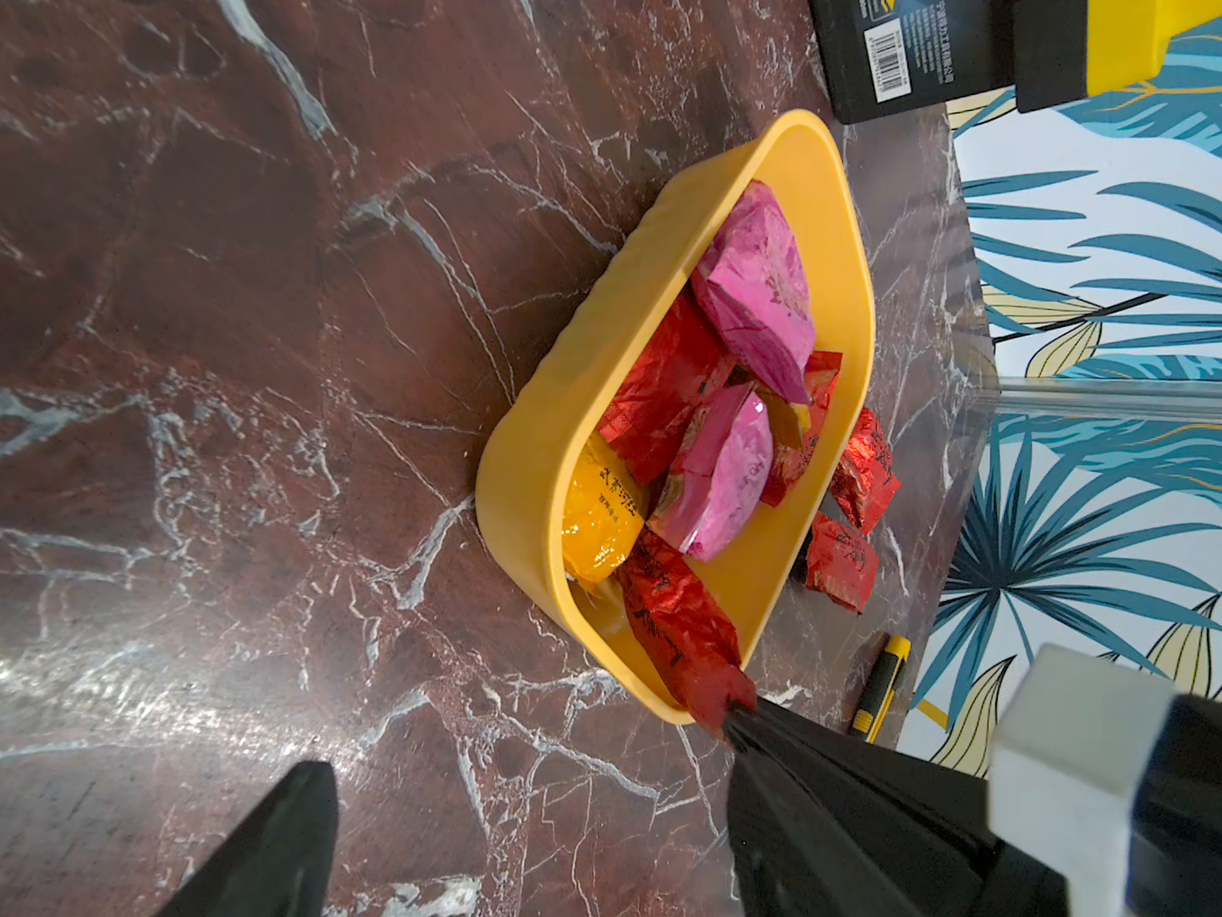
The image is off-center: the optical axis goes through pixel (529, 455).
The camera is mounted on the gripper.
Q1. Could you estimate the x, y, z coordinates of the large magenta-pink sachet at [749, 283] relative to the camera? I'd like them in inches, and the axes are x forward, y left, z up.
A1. 7.6, -2.9, 2.2

